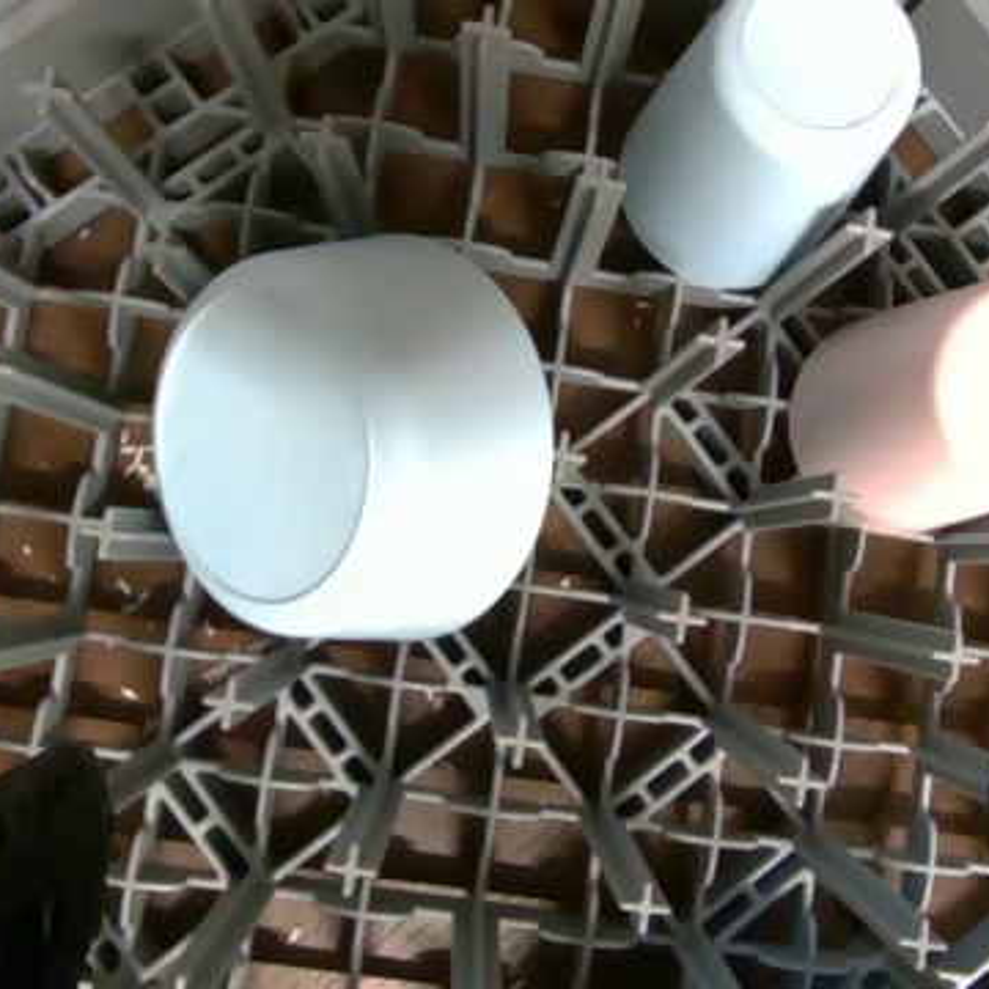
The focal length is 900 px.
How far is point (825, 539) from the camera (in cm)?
32.7
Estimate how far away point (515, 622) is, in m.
0.308
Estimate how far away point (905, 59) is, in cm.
23.6
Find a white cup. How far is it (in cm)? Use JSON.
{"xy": [965, 399], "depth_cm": 22.2}
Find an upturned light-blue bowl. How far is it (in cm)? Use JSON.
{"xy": [347, 438], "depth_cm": 20.8}
